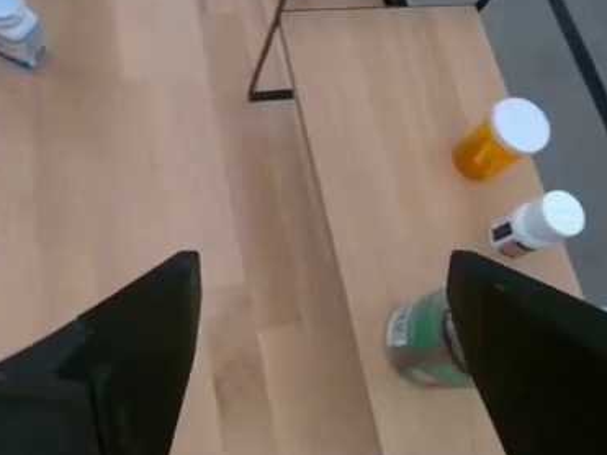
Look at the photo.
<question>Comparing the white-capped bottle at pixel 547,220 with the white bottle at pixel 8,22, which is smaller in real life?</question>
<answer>the white-capped bottle</answer>
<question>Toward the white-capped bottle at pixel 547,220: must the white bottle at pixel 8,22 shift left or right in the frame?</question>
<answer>right</answer>
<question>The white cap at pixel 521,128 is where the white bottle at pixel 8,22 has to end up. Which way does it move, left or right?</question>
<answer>right</answer>
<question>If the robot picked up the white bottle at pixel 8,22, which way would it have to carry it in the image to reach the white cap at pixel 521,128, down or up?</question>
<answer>down</answer>
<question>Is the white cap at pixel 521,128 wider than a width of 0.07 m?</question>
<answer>no</answer>
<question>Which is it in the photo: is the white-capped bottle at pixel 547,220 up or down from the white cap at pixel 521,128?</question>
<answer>down</answer>
